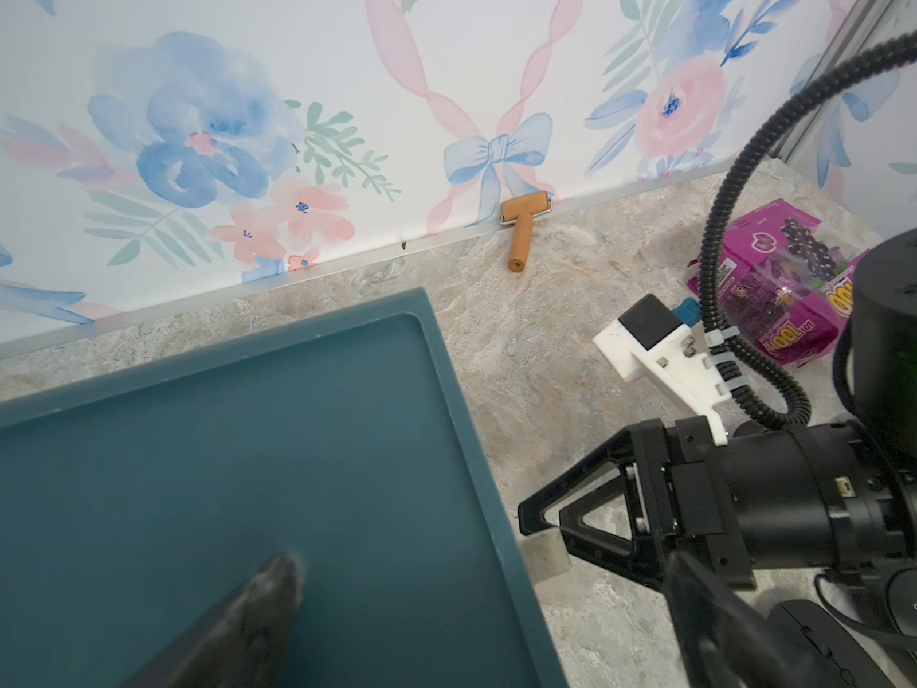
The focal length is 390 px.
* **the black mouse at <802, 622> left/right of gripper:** right
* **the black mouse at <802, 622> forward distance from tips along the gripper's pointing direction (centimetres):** 9.5
